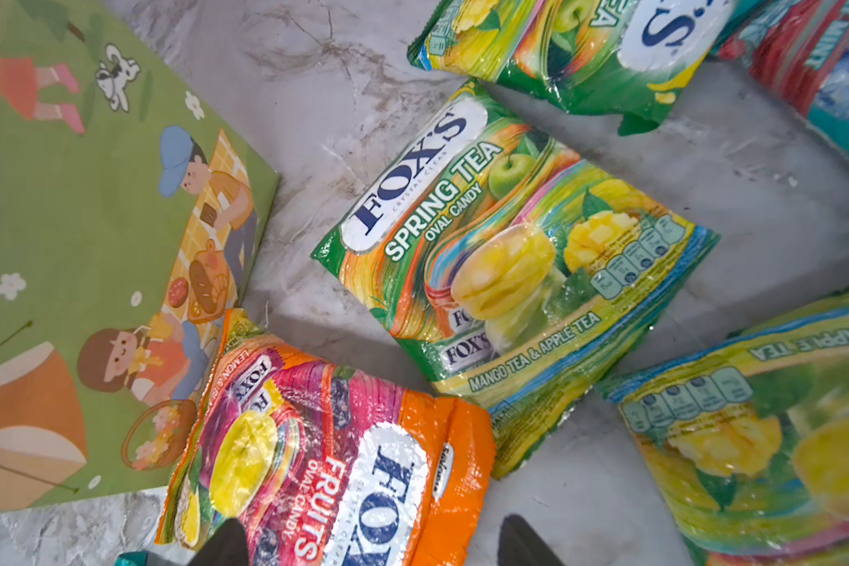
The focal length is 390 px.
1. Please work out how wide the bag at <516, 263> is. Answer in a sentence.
I'd estimate 14.1 cm.
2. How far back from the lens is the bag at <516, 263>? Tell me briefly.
Roughly 18.5 cm.
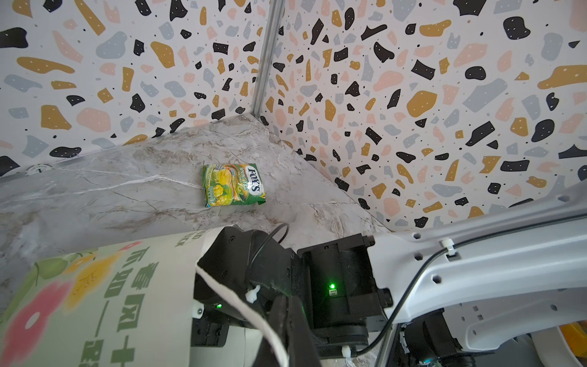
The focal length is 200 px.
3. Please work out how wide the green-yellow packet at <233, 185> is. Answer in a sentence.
I'd estimate 13.9 cm.
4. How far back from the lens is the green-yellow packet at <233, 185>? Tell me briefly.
Roughly 49.4 cm.
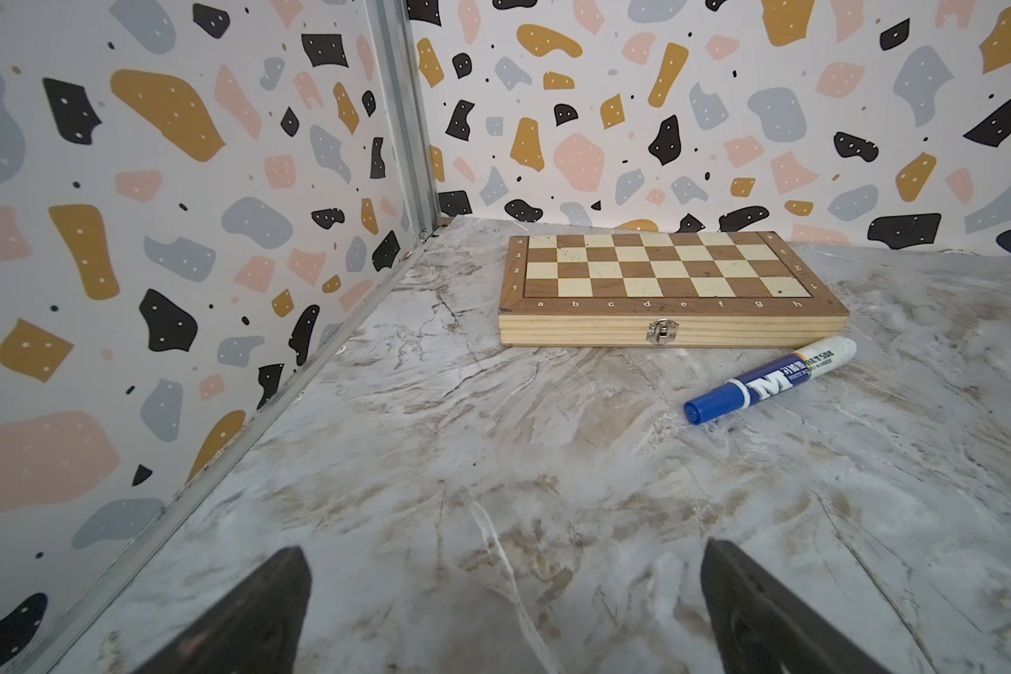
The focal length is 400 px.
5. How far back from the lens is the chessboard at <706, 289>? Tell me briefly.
Roughly 29.5 cm.
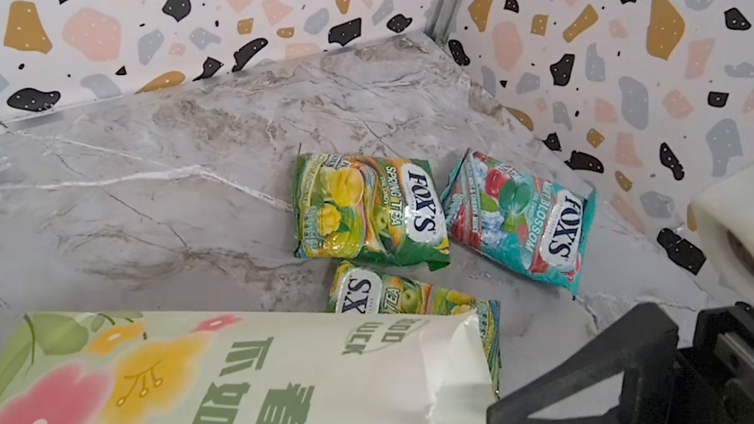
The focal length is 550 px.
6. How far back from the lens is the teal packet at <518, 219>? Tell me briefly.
Roughly 54.4 cm.
